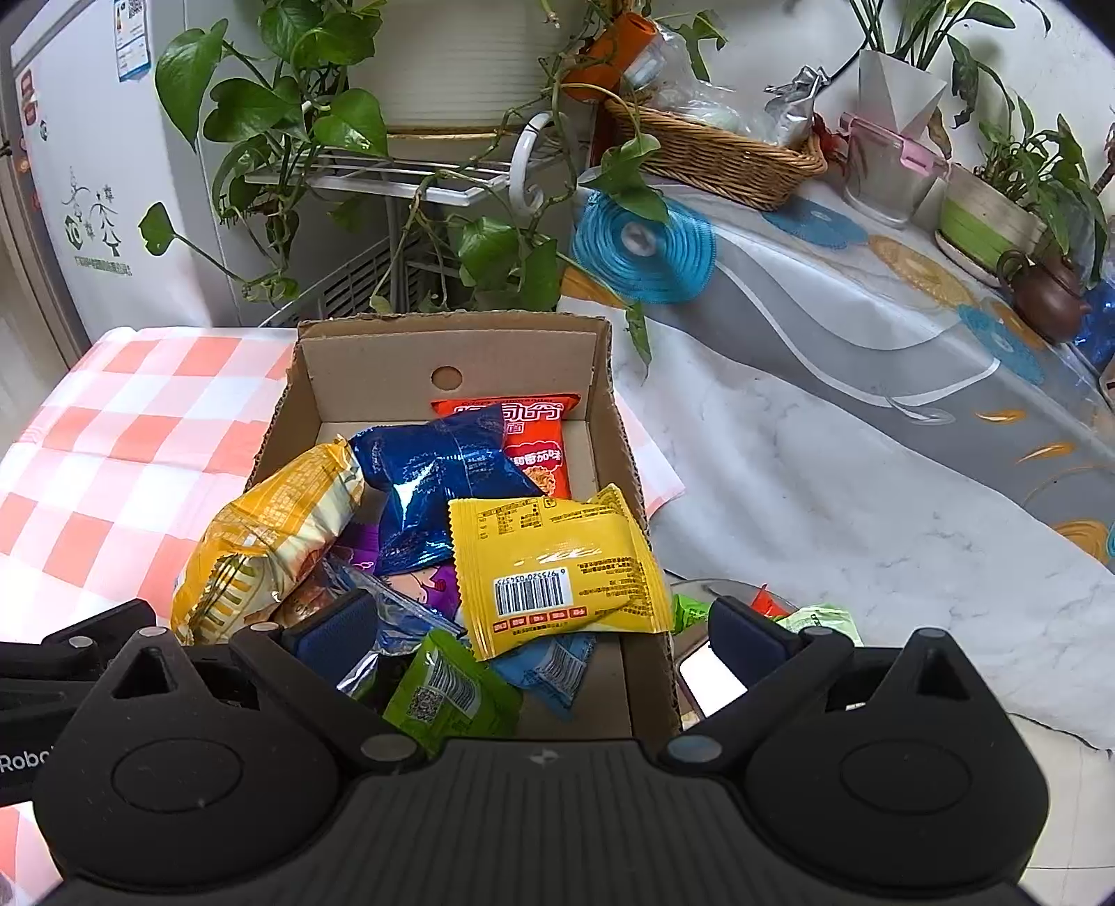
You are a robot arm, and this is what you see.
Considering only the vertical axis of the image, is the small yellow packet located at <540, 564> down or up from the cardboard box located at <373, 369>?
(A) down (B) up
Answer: A
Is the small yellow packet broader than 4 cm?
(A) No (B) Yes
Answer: B
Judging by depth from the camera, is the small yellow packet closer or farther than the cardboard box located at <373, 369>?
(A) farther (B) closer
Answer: B
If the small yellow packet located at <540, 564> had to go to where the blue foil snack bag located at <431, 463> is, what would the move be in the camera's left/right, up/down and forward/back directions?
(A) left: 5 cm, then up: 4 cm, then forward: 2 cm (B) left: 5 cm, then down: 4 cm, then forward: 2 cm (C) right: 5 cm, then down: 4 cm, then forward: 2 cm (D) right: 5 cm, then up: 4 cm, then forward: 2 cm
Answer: A
